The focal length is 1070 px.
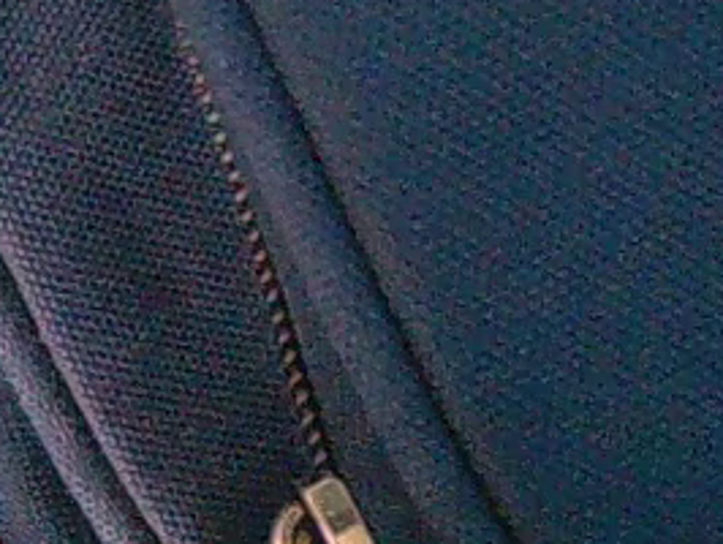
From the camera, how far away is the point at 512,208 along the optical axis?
88 mm

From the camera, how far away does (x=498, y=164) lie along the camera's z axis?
0.088 metres

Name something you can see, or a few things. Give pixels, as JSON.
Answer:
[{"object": "zipper teeth", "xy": [254, 248]}, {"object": "slider", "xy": [332, 518]}]

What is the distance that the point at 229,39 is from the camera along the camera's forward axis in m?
0.088

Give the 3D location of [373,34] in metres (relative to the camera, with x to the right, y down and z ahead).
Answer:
(0.001, -0.019, 0.087)

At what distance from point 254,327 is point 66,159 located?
0.073 feet

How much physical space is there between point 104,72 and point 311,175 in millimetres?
21

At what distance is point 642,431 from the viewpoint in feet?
0.289

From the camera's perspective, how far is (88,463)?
0.312 ft

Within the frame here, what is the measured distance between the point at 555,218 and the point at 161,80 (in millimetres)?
36

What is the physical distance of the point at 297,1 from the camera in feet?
0.284

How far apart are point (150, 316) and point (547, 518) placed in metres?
0.037

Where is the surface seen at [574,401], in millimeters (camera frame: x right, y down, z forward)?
(17, 10, 88)

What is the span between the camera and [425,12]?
0.087m

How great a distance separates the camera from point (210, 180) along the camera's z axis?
9.4 cm
